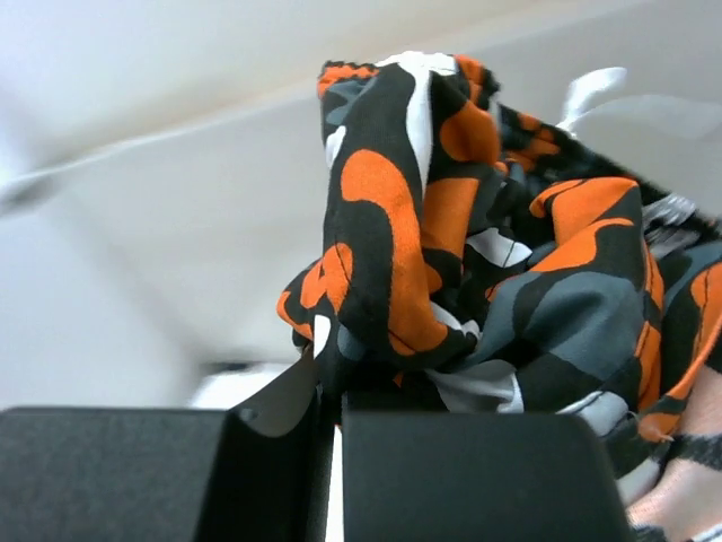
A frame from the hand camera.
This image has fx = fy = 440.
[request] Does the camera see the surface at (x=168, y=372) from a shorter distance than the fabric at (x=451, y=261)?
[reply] No.
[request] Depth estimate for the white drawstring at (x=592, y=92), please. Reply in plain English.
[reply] Roughly 375 mm from the viewpoint.
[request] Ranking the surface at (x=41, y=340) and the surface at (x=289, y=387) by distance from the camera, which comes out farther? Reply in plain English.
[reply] The surface at (x=41, y=340), I'd say.
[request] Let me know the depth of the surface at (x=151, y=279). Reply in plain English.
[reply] It's roughly 876 mm from the lens.
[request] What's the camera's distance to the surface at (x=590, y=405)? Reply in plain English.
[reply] 99 mm or so.
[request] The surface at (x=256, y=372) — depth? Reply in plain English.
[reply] About 1008 mm.
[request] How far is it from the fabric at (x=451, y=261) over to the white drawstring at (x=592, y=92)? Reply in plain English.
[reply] It comes to 354 mm.
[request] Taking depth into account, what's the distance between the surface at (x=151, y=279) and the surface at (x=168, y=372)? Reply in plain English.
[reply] Close to 274 mm.
